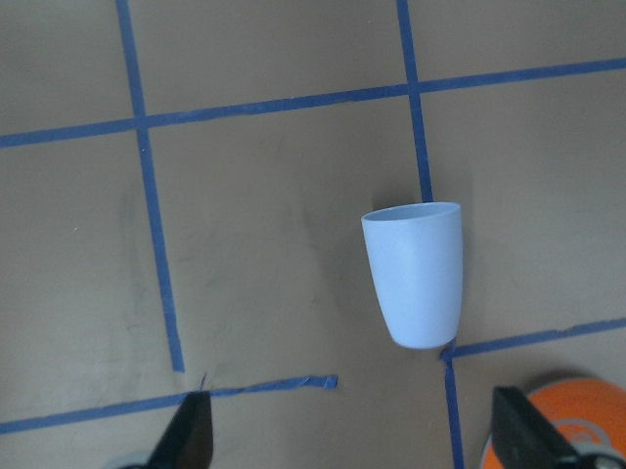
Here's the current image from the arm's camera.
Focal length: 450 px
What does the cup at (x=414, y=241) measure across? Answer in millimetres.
Probably around 67 mm.
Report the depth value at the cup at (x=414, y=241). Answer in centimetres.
Its depth is about 32.7 cm.
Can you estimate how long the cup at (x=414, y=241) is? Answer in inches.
4.7 in or so.
